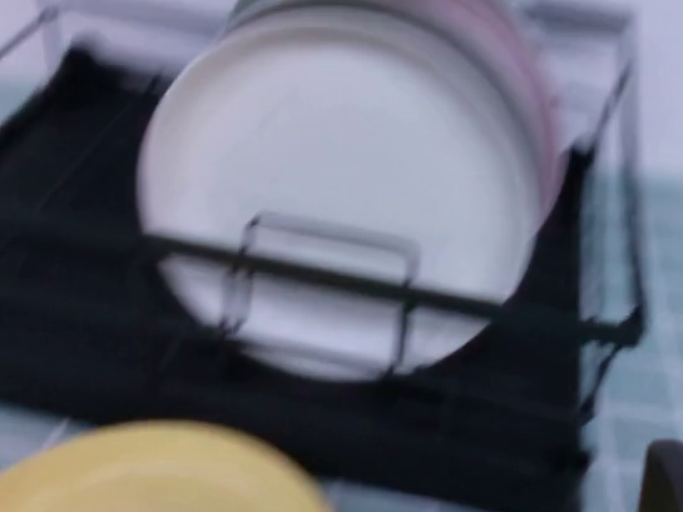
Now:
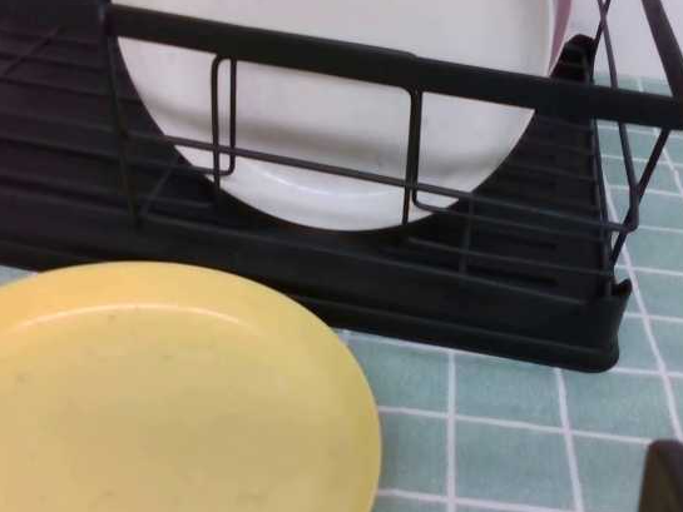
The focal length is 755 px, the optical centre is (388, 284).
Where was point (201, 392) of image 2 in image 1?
out of view
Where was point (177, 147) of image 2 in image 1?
[188, 309]
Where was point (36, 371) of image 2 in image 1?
out of view
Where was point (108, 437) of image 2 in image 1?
out of view
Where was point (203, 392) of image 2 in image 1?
out of view
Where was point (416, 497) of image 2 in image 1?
out of view
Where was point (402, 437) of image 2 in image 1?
out of view
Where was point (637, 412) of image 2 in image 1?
out of view
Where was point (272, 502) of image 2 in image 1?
out of view
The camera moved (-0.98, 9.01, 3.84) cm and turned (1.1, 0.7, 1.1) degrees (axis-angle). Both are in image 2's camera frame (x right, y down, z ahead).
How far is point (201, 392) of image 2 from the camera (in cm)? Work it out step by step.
In image 1: out of view, so can't triangulate
Estimated depth ~ 31.4 cm
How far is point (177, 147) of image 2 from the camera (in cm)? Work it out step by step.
In image 1: (188, 309)
Lens distortion: small
Corrected for the turn = (188, 309) rotated by (-1.1, -0.7, -1.1) degrees = (179, 328)
Shift in y = 328 - 147 = 181 px
Pixels from centre = 328 - 284 = 44 px
Depth = (focal length * move down - pixels from centre * move ahead) / shift = (755 * 9.01 - 44 * 3.84) / 181 = (6802.55 - 168.96) / 181 = 6633.59 / 181 = 36.6 cm
